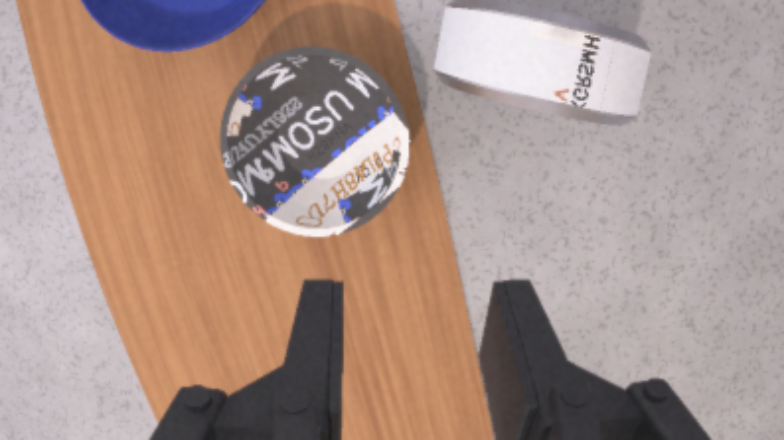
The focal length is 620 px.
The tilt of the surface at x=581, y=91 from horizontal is 12 degrees.
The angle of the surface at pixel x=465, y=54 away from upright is 40 degrees.
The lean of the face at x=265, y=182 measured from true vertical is 42 degrees.
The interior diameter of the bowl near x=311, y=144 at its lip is 0.08m.
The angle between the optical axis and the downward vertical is 18 degrees.
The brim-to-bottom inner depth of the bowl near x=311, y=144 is 0.02m.
